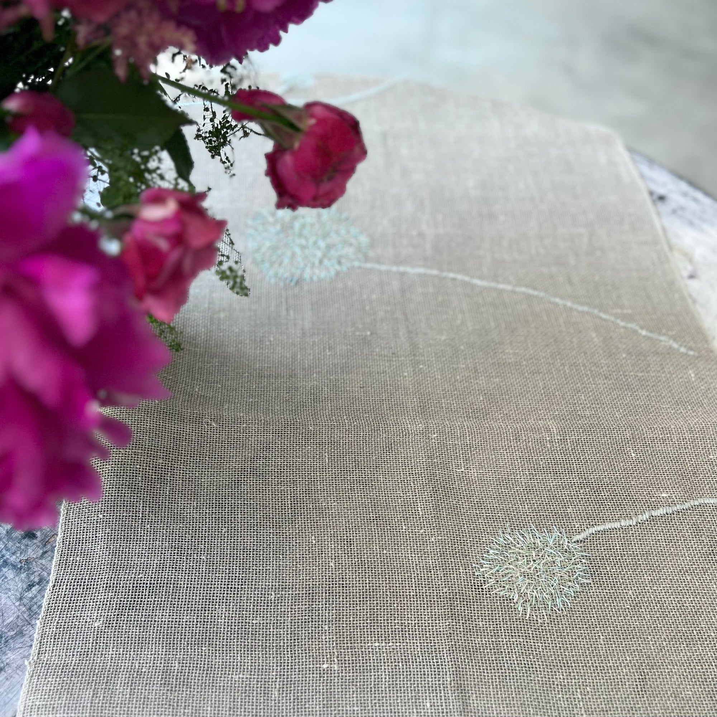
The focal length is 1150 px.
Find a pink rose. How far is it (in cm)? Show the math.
Pixel: (169, 248)
Edge pixels: (155, 317), (182, 191)
Apparent size = sqrt((182 - 155)^2 + (317 - 191)^2) = 129 px
Real size ≈ 4.6 cm
Distance from the camera = focal length * real size / apparent size = 1150 * 4.6 / 129 = 41.0 cm
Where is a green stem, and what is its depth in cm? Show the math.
Pixel: (231, 104)
Edge pixels: (153, 75), (299, 128)
Apparent size = sqrt((299 - 153)^2 + (128 - 75)^2) = 155 px
Real size ≈ 6.3 cm
Distance from the camera = focal length * real size / apparent size = 1150 * 6.3 / 155 = 46.7 cm
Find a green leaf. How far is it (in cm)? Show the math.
Pixel: (117, 109)
Edge pixels: (57, 89), (190, 122)
Apparent size = sqrt((190 - 57)^2 + (122 - 89)^2) = 137 px
Real size ≈ 5.6 cm
Distance from the camera = focal length * real size / apparent size = 1150 * 5.6 / 137 = 47.0 cm
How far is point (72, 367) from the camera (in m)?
0.37
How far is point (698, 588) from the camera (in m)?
0.57
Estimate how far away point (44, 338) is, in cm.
36.8
